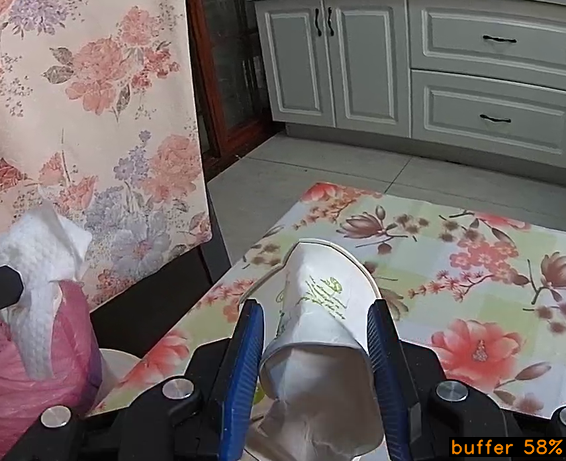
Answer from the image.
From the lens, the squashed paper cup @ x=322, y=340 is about 10.6 centimetres away.
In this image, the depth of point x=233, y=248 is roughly 147.6 centimetres.
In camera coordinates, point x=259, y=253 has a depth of 43.7 centimetres.
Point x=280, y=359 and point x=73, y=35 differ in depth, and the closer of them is point x=280, y=359.
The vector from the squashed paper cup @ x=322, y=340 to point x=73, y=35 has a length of 57.3 centimetres.
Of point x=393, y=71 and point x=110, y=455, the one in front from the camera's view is point x=110, y=455.
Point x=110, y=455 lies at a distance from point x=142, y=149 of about 63.3 centimetres.
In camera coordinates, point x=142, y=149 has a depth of 64.0 centimetres.
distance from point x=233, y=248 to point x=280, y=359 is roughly 138.1 centimetres
